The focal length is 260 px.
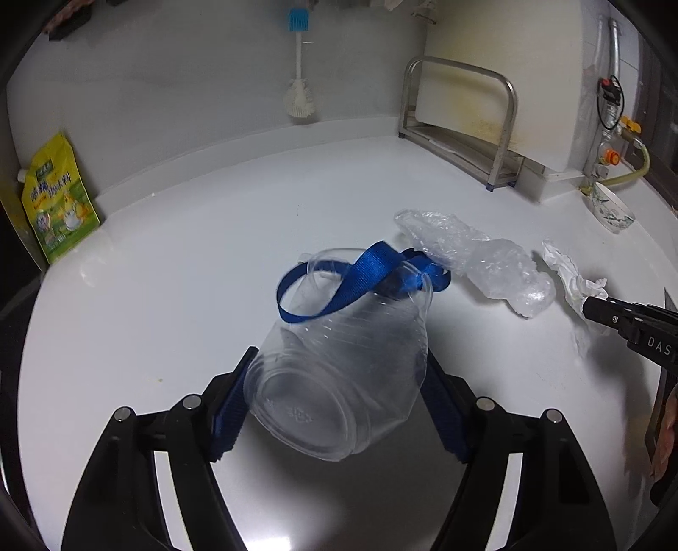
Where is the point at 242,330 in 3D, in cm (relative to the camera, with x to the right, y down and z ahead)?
(-6.6, 3.1, 16.5)

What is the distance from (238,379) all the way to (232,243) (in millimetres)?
162

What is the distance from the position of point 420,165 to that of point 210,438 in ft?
1.28

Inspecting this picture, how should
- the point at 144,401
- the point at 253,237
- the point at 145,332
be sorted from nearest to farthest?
the point at 144,401, the point at 145,332, the point at 253,237

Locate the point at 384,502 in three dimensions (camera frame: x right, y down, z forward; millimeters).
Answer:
(24, 113, 98)

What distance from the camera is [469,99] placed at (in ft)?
0.88

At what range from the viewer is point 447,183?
1.008 ft

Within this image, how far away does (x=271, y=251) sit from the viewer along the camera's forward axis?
8.44 inches

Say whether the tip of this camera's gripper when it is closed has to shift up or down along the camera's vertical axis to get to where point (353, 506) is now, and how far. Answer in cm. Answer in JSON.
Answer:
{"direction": "down", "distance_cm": 7.9}

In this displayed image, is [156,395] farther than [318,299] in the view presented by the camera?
Yes

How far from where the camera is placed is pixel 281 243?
221 millimetres

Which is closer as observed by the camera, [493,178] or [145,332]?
[145,332]

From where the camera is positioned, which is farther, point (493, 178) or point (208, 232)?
point (493, 178)

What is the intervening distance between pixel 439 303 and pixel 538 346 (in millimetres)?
93

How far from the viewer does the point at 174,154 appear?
284mm

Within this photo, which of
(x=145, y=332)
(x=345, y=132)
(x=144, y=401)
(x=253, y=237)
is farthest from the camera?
(x=345, y=132)

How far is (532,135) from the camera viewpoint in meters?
0.21

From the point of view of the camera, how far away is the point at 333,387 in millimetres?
80

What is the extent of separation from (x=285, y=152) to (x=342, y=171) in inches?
4.62

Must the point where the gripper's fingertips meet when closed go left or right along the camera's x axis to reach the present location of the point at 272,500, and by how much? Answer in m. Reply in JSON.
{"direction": "left", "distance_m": 0.035}

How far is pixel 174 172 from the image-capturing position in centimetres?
29.8

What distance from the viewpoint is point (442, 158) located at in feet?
1.20

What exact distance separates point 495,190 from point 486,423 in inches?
13.97

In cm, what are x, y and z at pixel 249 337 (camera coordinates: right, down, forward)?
(-5.9, 3.5, 16.2)

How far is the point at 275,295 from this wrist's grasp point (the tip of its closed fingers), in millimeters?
76

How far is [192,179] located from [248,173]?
0.09 m

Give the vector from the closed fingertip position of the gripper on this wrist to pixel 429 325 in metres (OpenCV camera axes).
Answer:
(0.062, -0.007, 0.039)
